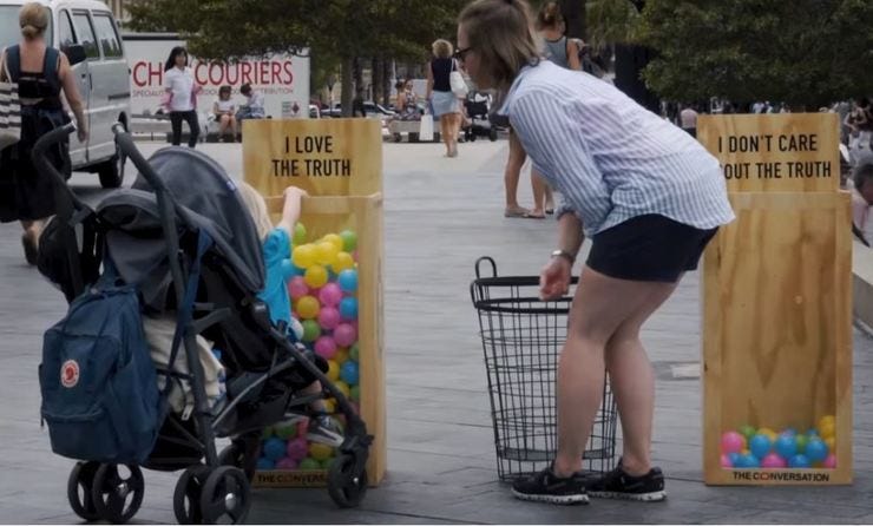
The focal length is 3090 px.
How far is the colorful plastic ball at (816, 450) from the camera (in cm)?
1013.7
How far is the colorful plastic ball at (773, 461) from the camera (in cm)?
1014.3
